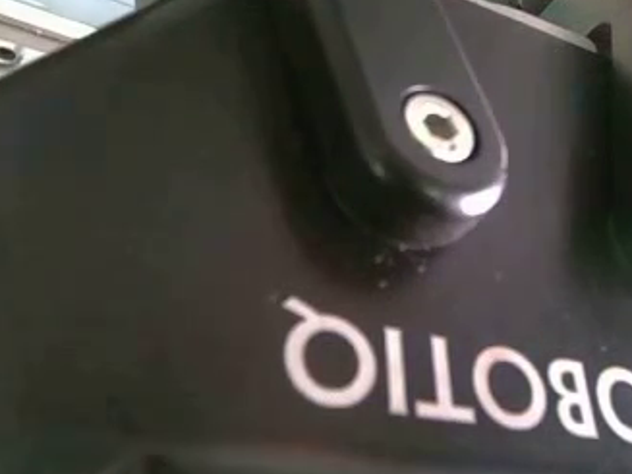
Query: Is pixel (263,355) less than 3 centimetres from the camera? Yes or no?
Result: no
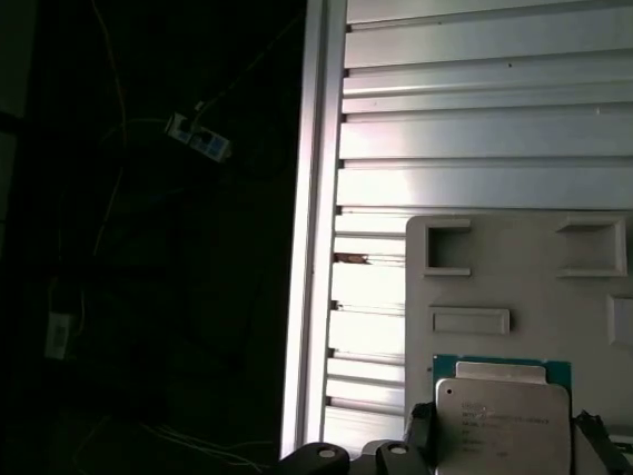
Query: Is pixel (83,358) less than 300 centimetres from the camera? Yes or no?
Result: yes
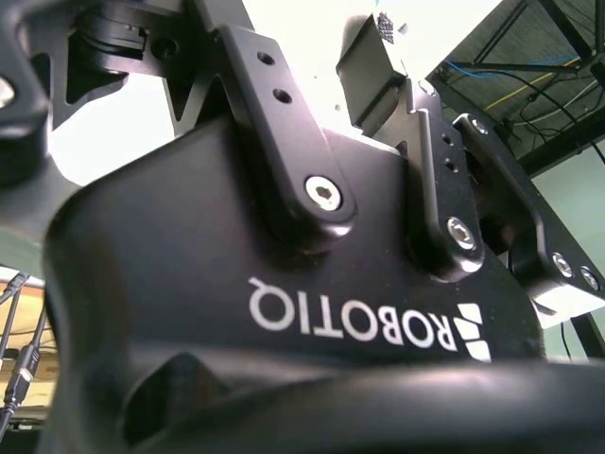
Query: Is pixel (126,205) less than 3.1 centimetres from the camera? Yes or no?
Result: no
